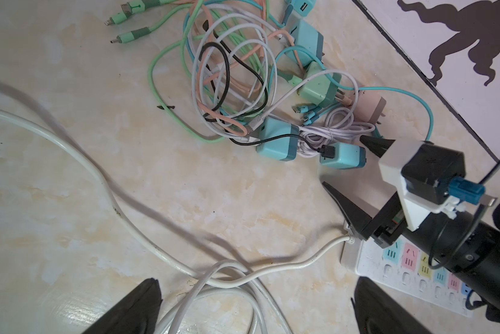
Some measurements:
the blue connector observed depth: 15.4 cm
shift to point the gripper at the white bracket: right: 11.5 cm, up: 2.2 cm
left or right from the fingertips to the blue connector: right
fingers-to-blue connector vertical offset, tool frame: up: 0.9 cm
